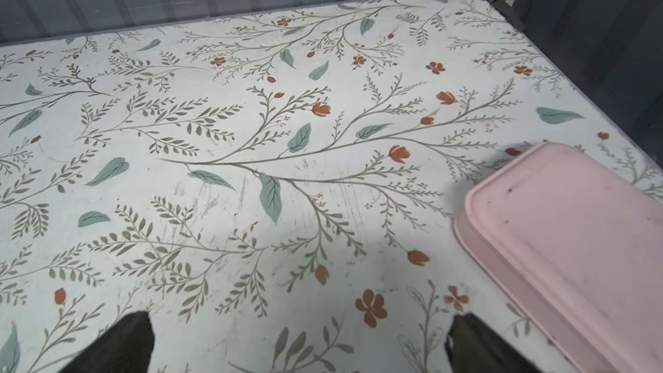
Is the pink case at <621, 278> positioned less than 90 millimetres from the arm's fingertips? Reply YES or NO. NO
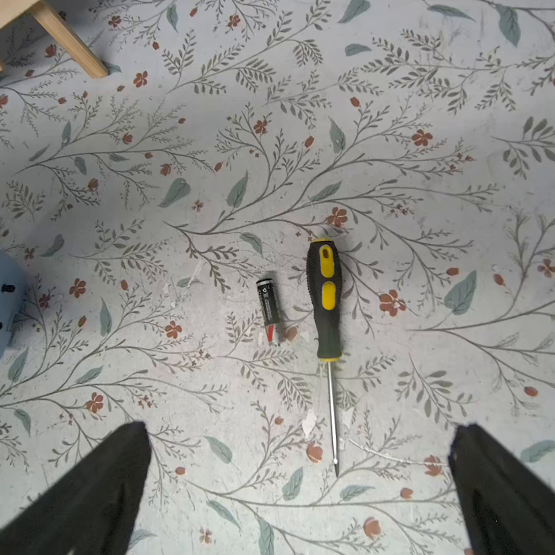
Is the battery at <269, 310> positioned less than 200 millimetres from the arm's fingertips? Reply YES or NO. YES
